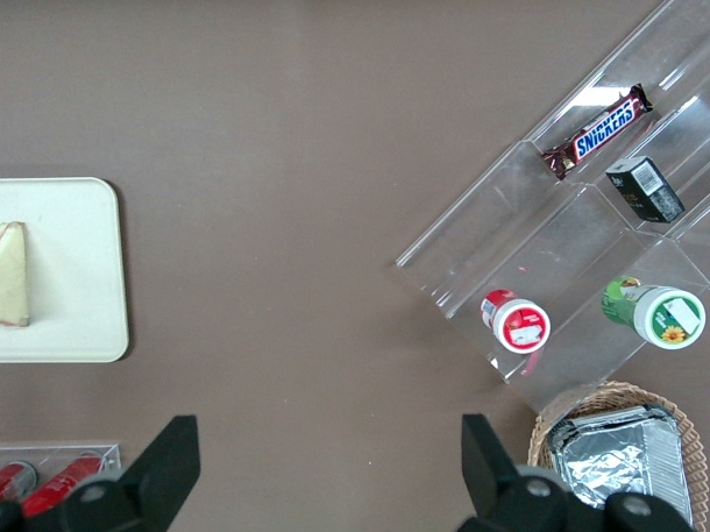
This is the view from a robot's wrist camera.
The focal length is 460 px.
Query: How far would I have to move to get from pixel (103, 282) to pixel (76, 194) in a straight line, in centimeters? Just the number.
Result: 12.1
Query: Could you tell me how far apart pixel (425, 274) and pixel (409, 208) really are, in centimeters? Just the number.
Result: 8.9
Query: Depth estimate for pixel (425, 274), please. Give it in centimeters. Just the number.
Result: 61.6
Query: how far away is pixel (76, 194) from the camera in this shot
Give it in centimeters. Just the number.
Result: 62.3
